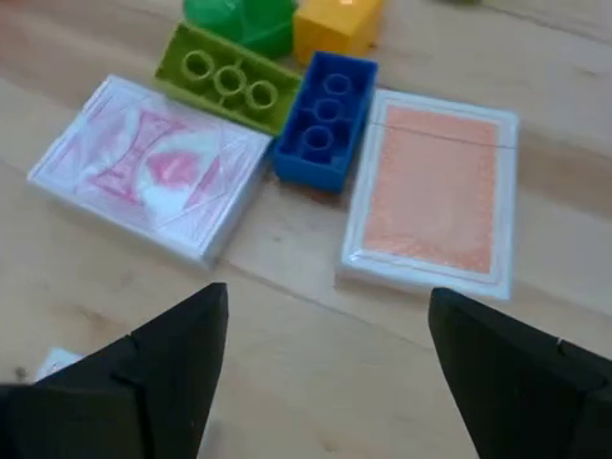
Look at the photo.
Is the orange-backed deck at (432, 198)'s center x pixel coordinate less than the blue brick at (327, 117)'s?
[1] yes
[2] no
2
Is it wrong to say the lime green brick at (230, 78) isn't to the right of the blue brick at (327, 117)?
[1] no
[2] yes
1
If you stood where the camera is, facing the same way, which way, right or left, would you turn your head to look straight at the pink-backed card deck at (154, 166)?
[1] left
[2] right
1
Treating the picture as a map oriented with south at the top, which is further south: the orange-backed deck at (432, 198) or the lime green brick at (230, 78)?
[1] the orange-backed deck
[2] the lime green brick
2
Looking at a transparency of this image from the side where it reads correctly, is the orange-backed deck at (432, 198) to the left or right?
[1] left
[2] right
2
